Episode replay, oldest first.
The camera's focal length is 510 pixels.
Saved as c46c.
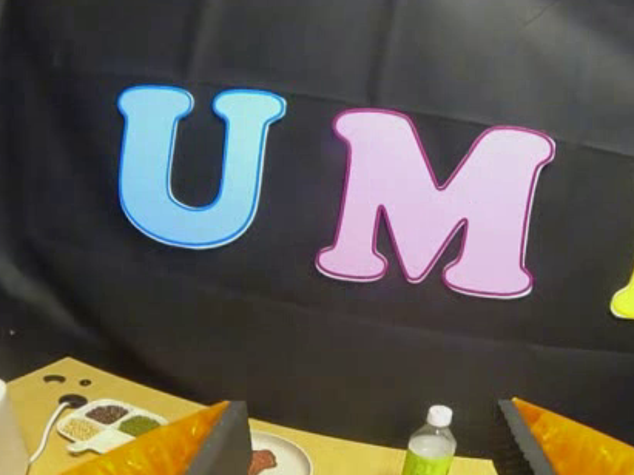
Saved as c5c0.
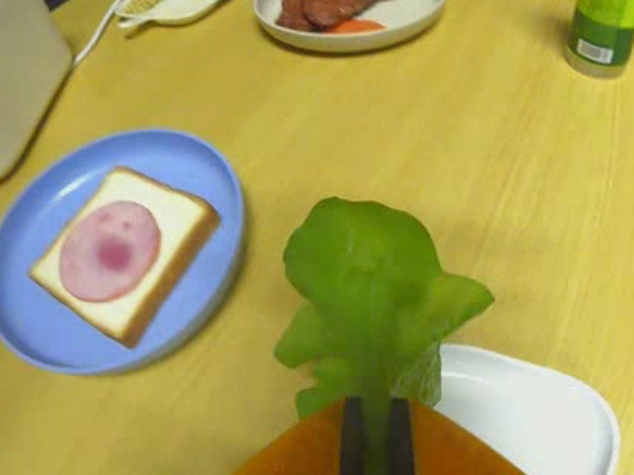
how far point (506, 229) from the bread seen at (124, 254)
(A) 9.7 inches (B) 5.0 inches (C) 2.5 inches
(A)
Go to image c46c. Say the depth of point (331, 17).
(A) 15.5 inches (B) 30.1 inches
(B)
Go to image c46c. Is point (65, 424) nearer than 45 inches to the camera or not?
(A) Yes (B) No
(A)
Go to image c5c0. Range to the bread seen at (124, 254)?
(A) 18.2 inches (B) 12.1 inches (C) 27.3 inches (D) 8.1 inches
(B)
